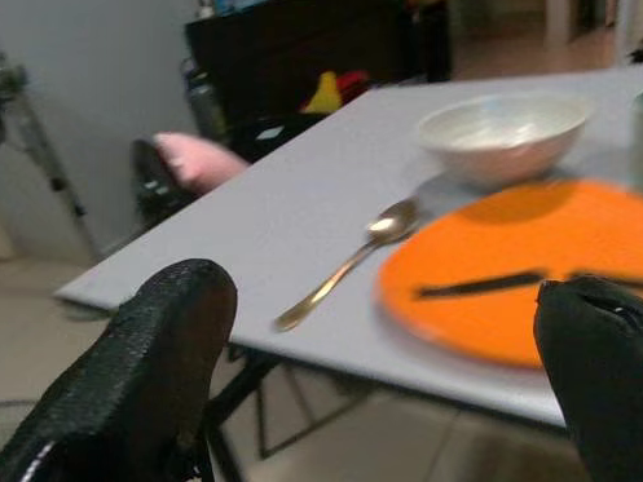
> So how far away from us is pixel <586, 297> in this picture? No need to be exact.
Maybe 3 inches.
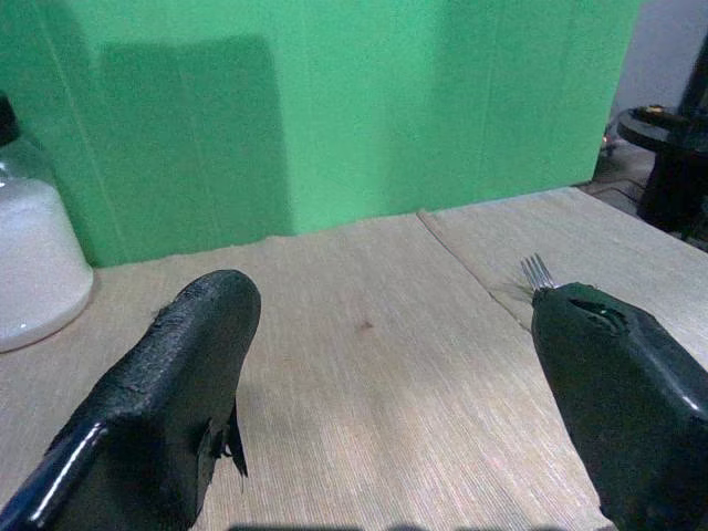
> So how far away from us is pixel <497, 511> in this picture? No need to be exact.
Maybe 8 inches.
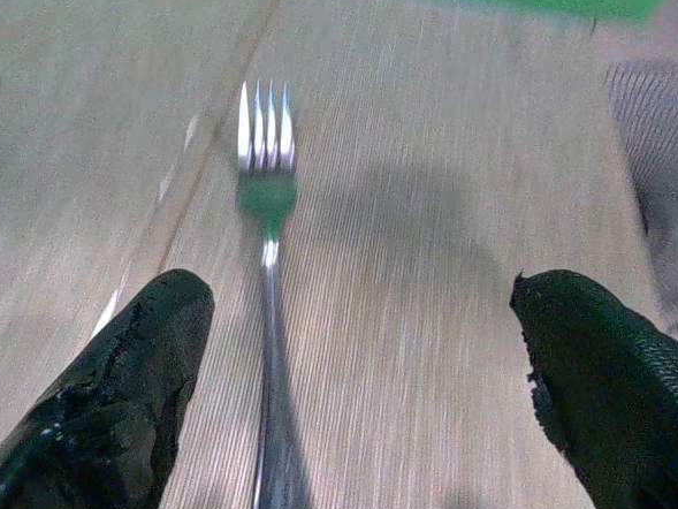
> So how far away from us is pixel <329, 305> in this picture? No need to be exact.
Maybe 7 inches.
